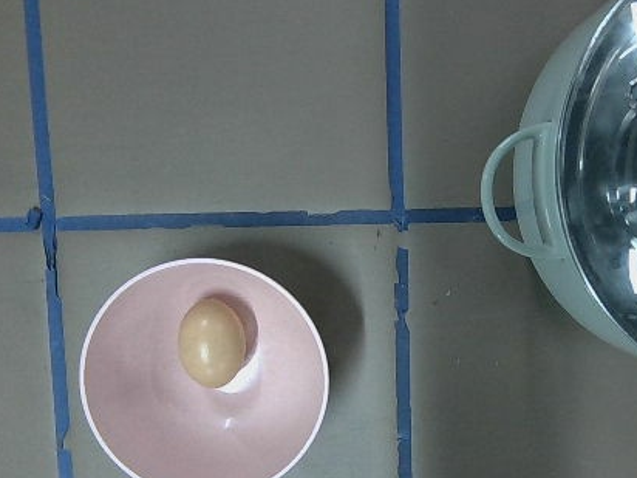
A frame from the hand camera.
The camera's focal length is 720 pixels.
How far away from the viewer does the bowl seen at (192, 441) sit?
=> around 0.472 m
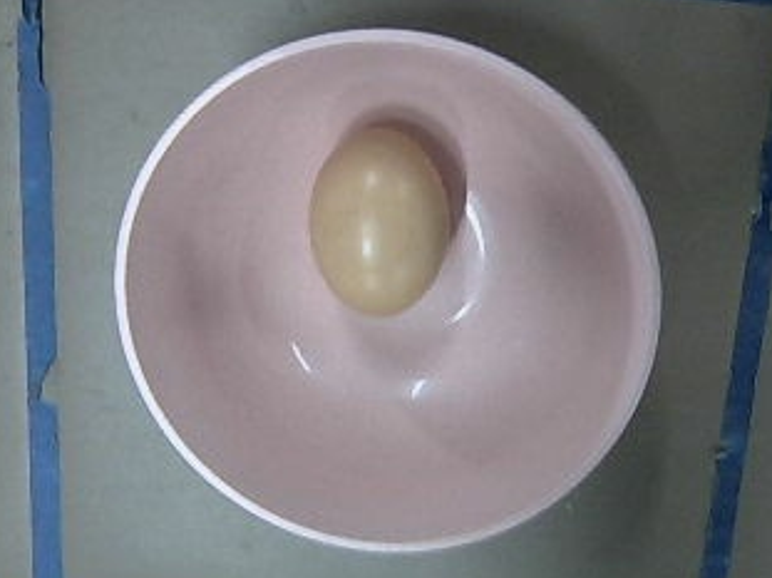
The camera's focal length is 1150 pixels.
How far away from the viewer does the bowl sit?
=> around 0.372 m
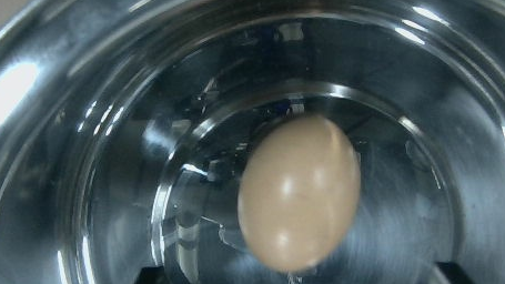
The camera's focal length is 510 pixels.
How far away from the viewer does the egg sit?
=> around 0.195 m
